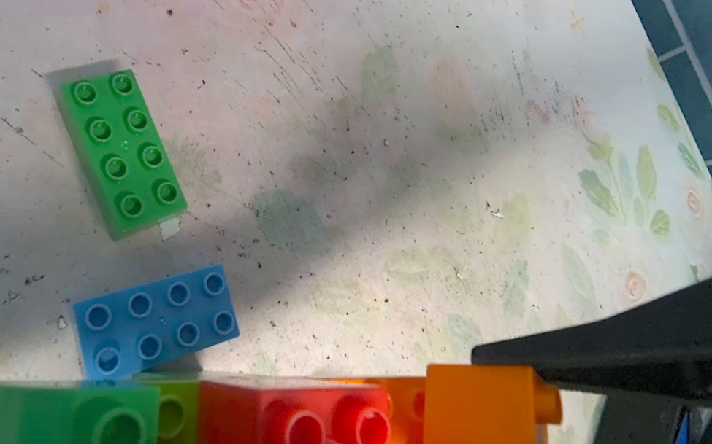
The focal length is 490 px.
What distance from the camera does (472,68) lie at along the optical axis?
0.375 m

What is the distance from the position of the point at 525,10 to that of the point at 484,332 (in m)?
0.261

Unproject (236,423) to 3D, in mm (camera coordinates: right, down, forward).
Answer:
(-24, 36, 94)

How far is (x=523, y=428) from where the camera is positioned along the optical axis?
0.126 m

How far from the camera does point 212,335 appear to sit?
204 mm

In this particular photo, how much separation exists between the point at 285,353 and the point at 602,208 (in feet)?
1.027

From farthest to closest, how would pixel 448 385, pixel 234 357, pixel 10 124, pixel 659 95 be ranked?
pixel 659 95, pixel 234 357, pixel 10 124, pixel 448 385

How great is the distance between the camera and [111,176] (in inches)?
7.47

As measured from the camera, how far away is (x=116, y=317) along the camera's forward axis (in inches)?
7.28

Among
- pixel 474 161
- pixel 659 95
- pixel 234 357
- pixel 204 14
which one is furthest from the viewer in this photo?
pixel 659 95

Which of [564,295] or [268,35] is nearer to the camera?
[268,35]

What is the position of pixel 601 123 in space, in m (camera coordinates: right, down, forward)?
(0.212, -0.082, 0.462)

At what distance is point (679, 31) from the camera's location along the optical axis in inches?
23.11

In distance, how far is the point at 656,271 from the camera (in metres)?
0.466

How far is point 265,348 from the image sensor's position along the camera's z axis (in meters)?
0.239

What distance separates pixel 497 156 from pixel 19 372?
318 mm

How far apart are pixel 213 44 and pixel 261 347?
15.0cm

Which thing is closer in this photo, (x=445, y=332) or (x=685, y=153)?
(x=445, y=332)

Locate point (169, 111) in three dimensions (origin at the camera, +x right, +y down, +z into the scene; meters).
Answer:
(-0.094, -0.051, 0.232)

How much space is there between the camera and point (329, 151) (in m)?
0.285

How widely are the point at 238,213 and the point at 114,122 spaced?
0.073m

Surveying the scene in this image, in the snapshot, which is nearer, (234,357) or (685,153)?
(234,357)

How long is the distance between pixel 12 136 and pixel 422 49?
0.258 metres
